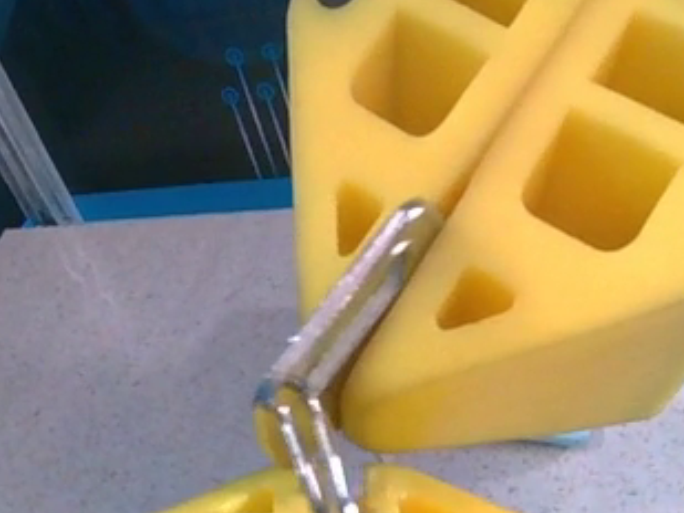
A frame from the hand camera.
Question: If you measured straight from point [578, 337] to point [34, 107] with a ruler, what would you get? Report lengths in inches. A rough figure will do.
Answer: 35 in.

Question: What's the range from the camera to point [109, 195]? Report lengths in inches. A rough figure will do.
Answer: 37 in.

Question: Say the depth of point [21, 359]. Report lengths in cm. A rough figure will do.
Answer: 73 cm.

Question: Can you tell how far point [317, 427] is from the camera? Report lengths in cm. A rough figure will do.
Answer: 8 cm.

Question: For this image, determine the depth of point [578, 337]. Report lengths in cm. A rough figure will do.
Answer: 7 cm.

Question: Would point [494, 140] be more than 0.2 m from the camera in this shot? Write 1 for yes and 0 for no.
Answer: 0

